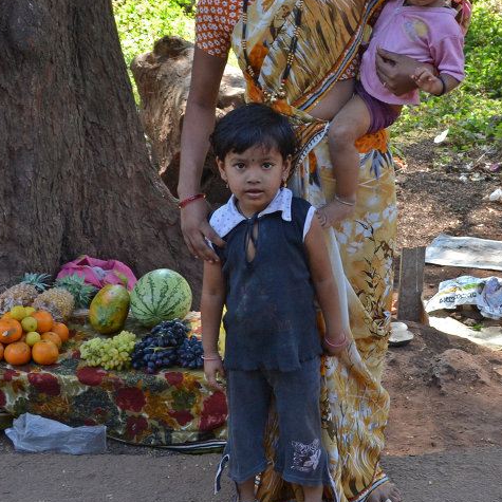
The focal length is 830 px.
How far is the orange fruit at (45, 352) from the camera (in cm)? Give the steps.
Opposite edges: (31, 352), (59, 352)
True size ≈ 12.0 cm
Apparent size = 59 - 31 = 28 px
Depth = focal length * true size / apparent size = 830 * 12.0 / 28 = 355.7 cm
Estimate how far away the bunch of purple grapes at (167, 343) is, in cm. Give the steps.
Opposite edges: (131, 354), (203, 354)
True size ≈ 30.6 cm
Apparent size = 203 - 131 = 72 px
Depth = focal length * true size / apparent size = 830 * 30.6 / 72 = 352.8 cm
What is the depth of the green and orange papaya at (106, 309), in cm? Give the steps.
Opposite edges: (109, 284), (109, 335)
True size ≈ 23.1 cm
Apparent size = 335 - 284 = 51 px
Depth = focal length * true size / apparent size = 830 * 23.1 / 51 = 375.9 cm
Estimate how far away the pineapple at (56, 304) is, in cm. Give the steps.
Opposite edges: (38, 294), (72, 314)
True size ≈ 18.3 cm
Apparent size = sqrt((72 - 38)^2 + (314 - 294)^2) = 39 px
Depth = focal length * true size / apparent size = 830 * 18.3 / 39 = 389.5 cm
